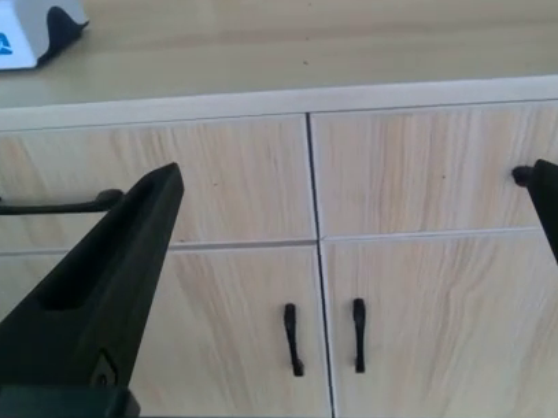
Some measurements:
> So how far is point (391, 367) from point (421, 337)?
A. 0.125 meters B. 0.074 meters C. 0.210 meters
B
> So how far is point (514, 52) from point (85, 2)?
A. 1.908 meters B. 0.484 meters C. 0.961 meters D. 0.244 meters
B
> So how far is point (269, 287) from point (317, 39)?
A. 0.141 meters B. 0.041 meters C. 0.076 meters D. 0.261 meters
D
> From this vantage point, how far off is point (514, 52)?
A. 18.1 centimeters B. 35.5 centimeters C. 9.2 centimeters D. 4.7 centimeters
B
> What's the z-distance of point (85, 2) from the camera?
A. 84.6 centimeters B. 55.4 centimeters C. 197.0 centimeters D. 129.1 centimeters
B
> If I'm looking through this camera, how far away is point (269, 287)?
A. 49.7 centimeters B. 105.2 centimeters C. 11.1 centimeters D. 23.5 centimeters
A
